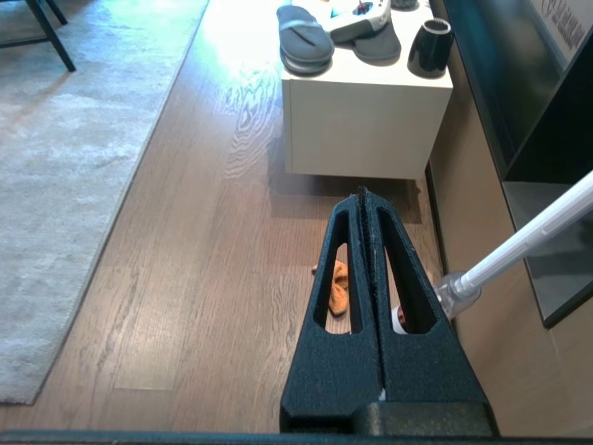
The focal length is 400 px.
Input: Compared with the spot at pixel [577, 121], is the spot at pixel [78, 104] farther from the camera? Return a boolean.
Output: true
Input: What depth would a depth sensor at the camera report for the spot at pixel [576, 89]? In mm, please. Leave out the unit.
Output: 573
Input: what depth is the spot at pixel [509, 191] at
In mm, please. Leave out the unit.
Output: 691
Input: Camera distance of the spot at pixel [227, 194]? In mm, please. Leave out the unit.
Output: 1199
Input: camera to the spot at pixel [376, 167] distance pls
In mm, please. Leave out the unit.
Output: 1060
